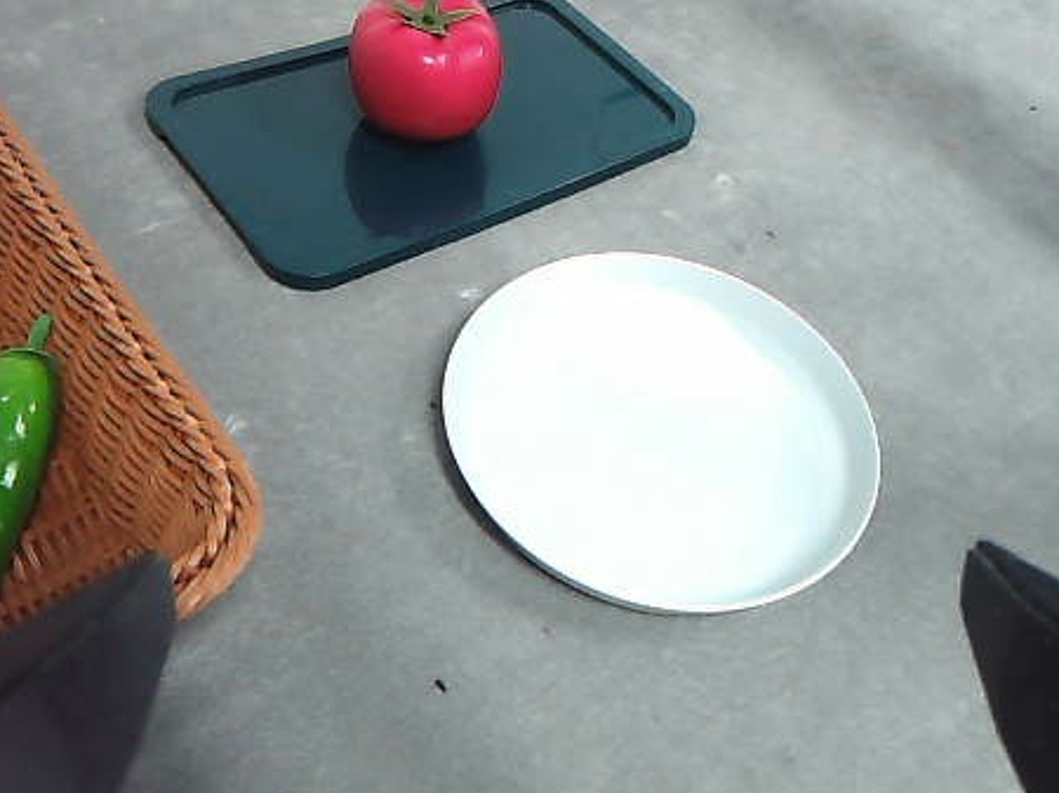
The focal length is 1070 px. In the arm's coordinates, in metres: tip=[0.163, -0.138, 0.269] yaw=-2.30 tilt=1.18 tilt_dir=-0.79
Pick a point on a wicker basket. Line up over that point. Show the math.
Wicker basket: at (144, 474)
Where the gripper would land: below the picture
Error right in the picture ≈ -0.124 m
Error up in the picture ≈ 0.164 m
Picture right, in the arm's axes = (cos(yaw), sin(yaw)) = (cos(-2.30), sin(-2.30)) = (-0.666, -0.746)
Picture up, in the arm's axes = (-sin(yaw), cos(yaw)) = (0.746, -0.666)
Move = error right × picture right + error up × picture up = -0.124 × (-0.666, -0.746) + 0.164 × (0.746, -0.666) = (0.205, -0.017) m
New position = tip + move = (0.163, -0.138) + (0.205, -0.017) = (0.368, -0.155) m
Distance to move = √(0.205² + (-0.017)²) = 0.206 m
Lined up before the move (within 0.02 m)? 0.206 ≥ 0.02, so no
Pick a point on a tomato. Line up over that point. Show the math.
Tomato: at (422, 50)
Where the gripper would land: below the picture
Error right in the picture ≈ -0.052 m
Error up in the picture ≈ 0.404 m
Picture right, in the arm's axes = (cos(yaw), sin(yaw)) = (cos(-2.30), sin(-2.30)) = (-0.666, -0.746)
Picture up, in the arm's axes = (-sin(yaw), cos(yaw)) = (0.746, -0.666)
Move = error right × picture right + error up × picture up = -0.052 × (-0.666, -0.746) + 0.404 × (0.746, -0.666) = (0.336, -0.230) m
New position = tip + move = (0.163, -0.138) + (0.336, -0.230) = (0.499, -0.368) m
Distance to move = √(0.336² + (-0.230)²) = 0.407 m
Lined up before the move (within 0.02 m)? 0.407 ≥ 0.02, so no
